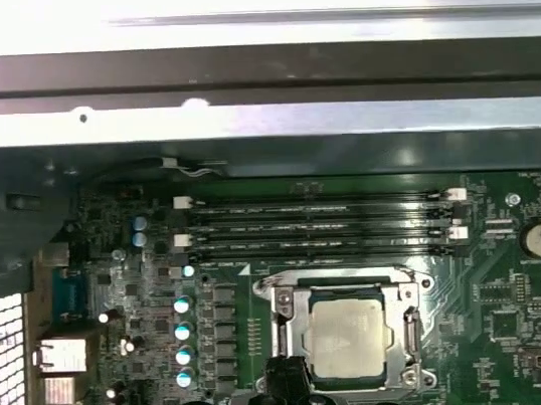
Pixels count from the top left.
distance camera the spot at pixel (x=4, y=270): approximately 6.1 inches
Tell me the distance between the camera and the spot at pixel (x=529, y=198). approximately 9.2 inches
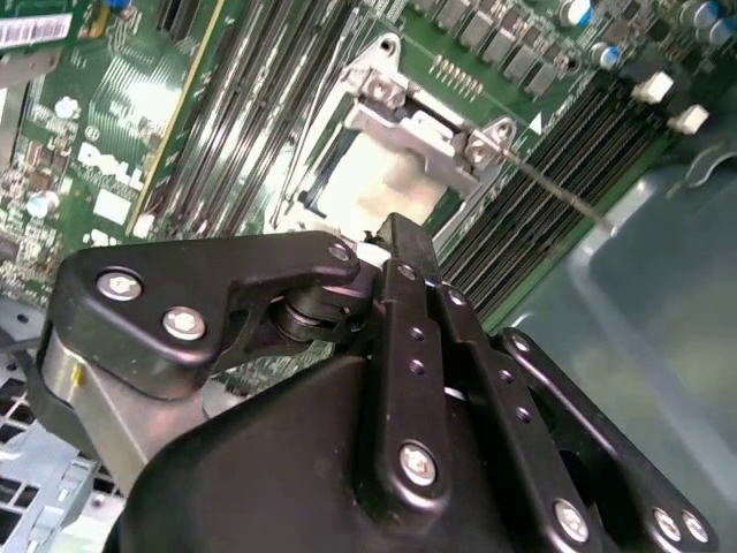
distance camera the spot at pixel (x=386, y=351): approximately 3.3 inches
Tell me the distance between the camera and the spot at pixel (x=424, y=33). approximately 6.4 inches
